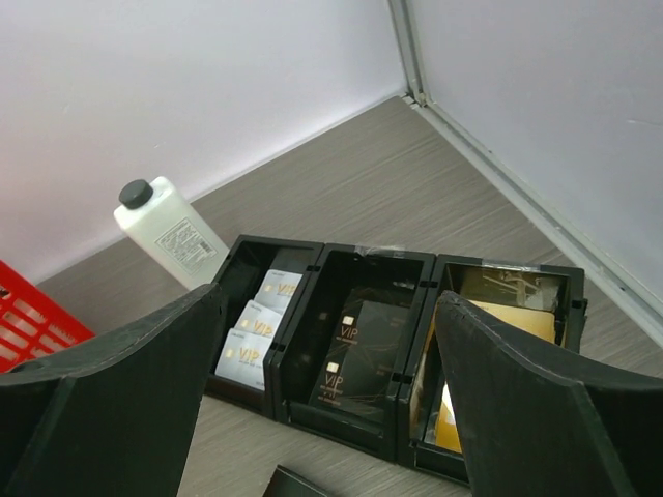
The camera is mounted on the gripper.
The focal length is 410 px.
Checking: how far is the surface at [222, 469] from my camera right now?
Answer:
0.399 metres
Which of these two is further from the camera: the surface at [87, 176], the surface at [269, 434]?
Answer:
the surface at [87, 176]
What's the distance to the surface at [404, 407] from the camera position?
Answer:
0.304 metres
how far apart the surface at [269, 434] and the surface at [87, 176]
Answer:
0.519 metres
Is the surface at [347, 132] in excess of 0.9 metres from the lens?
Answer:
no
Compute the depth of the surface at [375, 369] in camera coordinates.
Answer:
0.396 metres
The surface at [602, 125] — depth?
Answer:
0.344 metres
What's the length of the vector from the surface at [347, 132] to the surface at [222, 469]?
Answer:
0.523 metres
